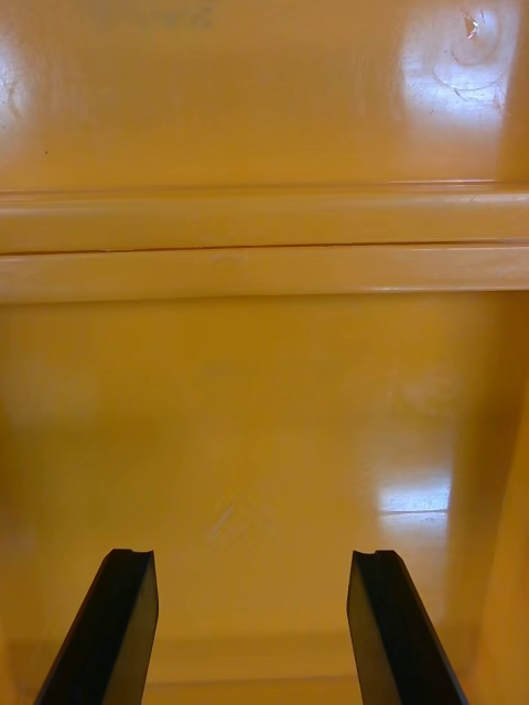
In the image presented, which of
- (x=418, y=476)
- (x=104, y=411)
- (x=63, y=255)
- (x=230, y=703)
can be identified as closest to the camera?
(x=63, y=255)

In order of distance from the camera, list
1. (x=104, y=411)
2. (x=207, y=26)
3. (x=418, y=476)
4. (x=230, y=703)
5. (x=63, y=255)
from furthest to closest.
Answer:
(x=230, y=703)
(x=418, y=476)
(x=104, y=411)
(x=207, y=26)
(x=63, y=255)

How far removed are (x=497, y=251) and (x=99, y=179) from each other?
15.8 cm

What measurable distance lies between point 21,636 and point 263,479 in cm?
18.7

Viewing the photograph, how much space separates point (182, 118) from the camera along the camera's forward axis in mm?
180

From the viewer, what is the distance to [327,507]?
9.66 inches

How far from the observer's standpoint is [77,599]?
0.26m

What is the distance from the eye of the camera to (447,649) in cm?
28.7

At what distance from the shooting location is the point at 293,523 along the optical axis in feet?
0.81

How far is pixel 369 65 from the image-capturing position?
0.18 m

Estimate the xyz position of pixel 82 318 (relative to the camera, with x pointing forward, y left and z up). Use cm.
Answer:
(20.5, 8.2, 1.6)

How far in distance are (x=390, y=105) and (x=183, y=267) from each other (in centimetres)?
12.0

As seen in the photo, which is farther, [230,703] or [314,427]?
[230,703]

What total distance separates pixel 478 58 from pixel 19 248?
0.634 feet

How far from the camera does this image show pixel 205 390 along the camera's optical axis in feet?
0.72

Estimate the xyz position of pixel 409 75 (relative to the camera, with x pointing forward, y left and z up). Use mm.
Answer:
(179, -64, 115)

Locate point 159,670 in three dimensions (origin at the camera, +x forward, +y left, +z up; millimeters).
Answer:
(281, 63, -208)

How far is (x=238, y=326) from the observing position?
0.21m

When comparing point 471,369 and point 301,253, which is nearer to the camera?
point 301,253

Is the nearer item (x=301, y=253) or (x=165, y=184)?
(x=301, y=253)

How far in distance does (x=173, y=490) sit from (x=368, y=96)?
21.2cm

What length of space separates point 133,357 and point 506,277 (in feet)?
0.53

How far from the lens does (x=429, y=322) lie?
21.3 cm
